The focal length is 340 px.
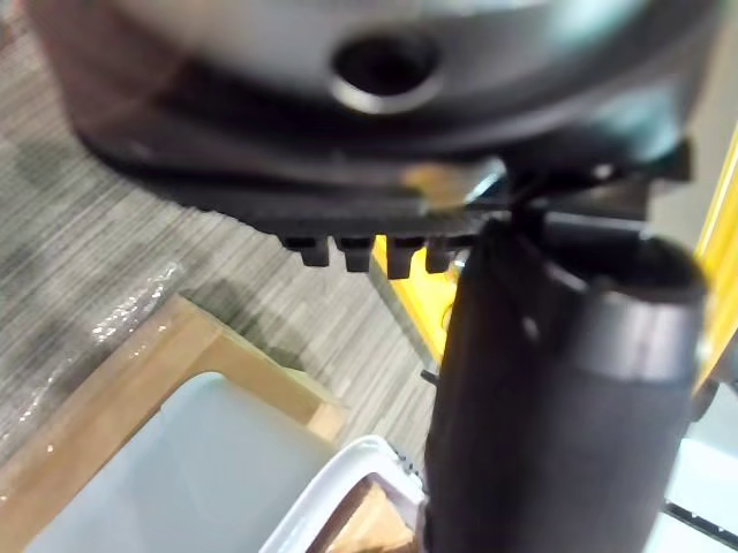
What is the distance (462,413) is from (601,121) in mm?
47

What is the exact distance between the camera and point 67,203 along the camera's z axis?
0.55m

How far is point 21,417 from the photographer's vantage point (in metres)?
0.58

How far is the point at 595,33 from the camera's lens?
0.125 feet

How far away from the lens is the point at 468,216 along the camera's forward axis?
6.3 centimetres

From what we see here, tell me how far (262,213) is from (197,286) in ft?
2.48

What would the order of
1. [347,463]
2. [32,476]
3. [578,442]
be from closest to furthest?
1. [578,442]
2. [347,463]
3. [32,476]

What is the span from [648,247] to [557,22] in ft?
0.11

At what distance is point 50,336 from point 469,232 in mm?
771

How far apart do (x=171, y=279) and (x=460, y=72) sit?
774 millimetres

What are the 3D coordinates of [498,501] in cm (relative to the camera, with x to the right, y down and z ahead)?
(1.7, 3.1, 5.2)

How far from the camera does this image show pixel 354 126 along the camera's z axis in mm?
46

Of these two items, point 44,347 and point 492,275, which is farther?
point 44,347

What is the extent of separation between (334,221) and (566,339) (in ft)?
0.15

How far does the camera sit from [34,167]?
507mm

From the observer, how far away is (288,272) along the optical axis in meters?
0.89

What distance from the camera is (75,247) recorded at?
0.57 m

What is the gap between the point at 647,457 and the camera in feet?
0.14

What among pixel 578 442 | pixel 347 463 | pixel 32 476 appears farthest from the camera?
pixel 32 476

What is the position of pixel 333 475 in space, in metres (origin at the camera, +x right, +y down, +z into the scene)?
(-0.045, 0.161, 0.310)

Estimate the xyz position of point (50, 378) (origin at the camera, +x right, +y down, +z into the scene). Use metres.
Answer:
(-0.579, 0.144, 0.593)

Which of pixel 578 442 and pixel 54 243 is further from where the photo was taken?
pixel 54 243

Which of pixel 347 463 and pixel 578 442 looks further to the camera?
pixel 347 463
